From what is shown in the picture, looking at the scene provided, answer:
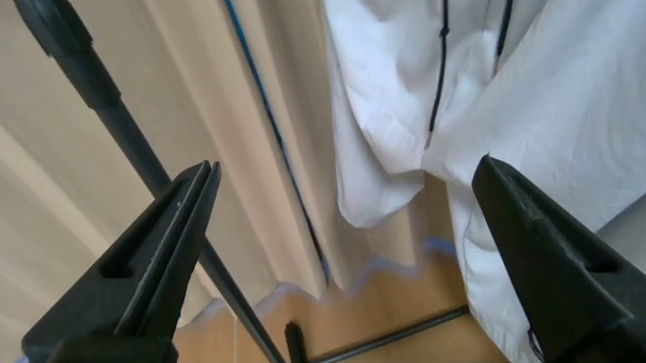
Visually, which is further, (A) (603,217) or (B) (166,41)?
(B) (166,41)

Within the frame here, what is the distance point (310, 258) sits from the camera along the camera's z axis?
885 millimetres

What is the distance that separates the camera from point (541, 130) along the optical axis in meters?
0.302

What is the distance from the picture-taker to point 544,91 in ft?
0.930

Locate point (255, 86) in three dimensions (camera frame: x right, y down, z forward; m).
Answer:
(-0.117, -0.164, 0.599)

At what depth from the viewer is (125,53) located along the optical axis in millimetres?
515

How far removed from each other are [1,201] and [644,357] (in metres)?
0.845

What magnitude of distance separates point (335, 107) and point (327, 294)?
1.873 ft

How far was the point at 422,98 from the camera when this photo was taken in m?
0.421

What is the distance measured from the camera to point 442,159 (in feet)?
1.314

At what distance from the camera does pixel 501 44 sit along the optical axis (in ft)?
1.041

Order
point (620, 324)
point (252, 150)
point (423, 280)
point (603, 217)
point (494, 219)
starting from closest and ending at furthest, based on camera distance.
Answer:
point (620, 324) < point (494, 219) < point (603, 217) < point (252, 150) < point (423, 280)

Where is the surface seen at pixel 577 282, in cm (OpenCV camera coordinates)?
(8.8, 3.5, 11.9)

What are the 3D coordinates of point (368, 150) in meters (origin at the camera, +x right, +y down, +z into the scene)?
(0.082, -0.056, 0.634)

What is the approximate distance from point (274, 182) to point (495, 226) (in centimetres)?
60.7

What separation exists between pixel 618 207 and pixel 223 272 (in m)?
0.446

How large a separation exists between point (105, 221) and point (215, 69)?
0.391 m

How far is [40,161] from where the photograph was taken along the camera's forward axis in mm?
592

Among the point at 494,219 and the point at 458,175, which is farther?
the point at 458,175

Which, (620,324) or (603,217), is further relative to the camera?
(603,217)

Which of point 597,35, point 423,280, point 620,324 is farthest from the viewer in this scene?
point 423,280

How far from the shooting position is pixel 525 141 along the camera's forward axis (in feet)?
1.043

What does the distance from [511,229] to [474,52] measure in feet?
0.803
